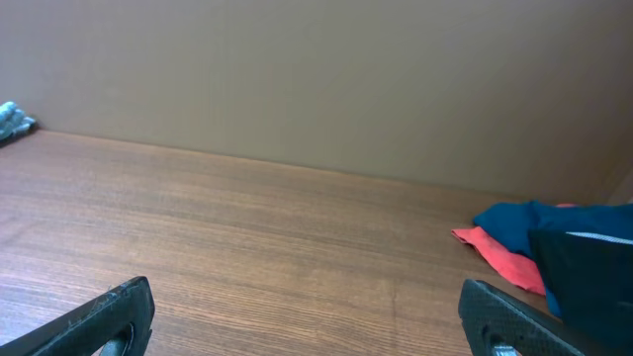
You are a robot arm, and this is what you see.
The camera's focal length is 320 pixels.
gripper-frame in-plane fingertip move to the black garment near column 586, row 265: Right: 301 mm, then down: 164 mm
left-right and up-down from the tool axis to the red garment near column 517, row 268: Right: 257 mm, then down: 201 mm
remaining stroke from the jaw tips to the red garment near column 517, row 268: 249 mm
